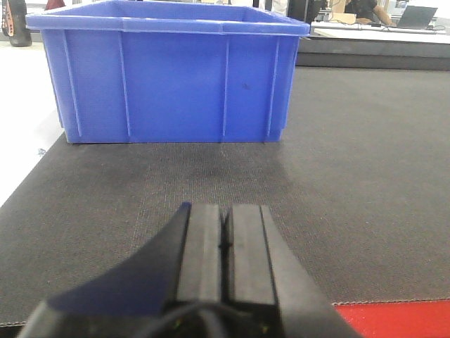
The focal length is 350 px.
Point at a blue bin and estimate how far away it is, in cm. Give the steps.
Location: (144, 72)
Endpoints: (51, 71), (293, 70)
Span in the image = √((293 - 51)² + (71 - 70)²) = 242 px
Real span ≈ 31.3 cm
Distance = focal length × real span / span in the image = 350 × 31.3 / 242 = 45.3 cm
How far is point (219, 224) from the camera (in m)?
0.102
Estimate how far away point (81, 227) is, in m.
0.321
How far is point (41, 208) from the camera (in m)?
0.345
